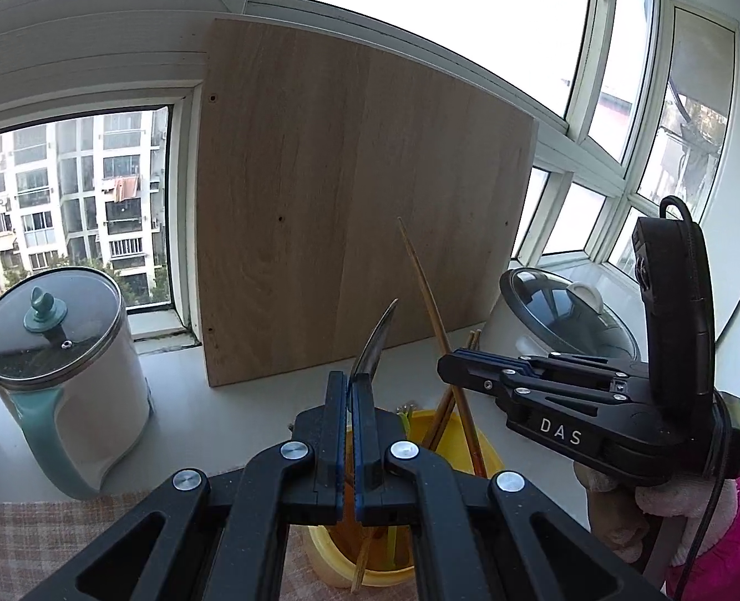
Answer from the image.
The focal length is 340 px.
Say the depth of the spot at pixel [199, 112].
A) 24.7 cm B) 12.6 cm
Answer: A) 24.7 cm
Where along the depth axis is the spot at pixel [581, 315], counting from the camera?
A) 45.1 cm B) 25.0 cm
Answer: A) 45.1 cm
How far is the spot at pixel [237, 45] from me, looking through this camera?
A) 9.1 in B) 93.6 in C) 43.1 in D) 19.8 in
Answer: A) 9.1 in
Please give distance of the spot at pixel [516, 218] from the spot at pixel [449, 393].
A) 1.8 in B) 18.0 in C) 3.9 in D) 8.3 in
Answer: B) 18.0 in
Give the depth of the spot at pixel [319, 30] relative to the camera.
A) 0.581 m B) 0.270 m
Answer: B) 0.270 m
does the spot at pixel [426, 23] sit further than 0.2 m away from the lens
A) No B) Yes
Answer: B) Yes
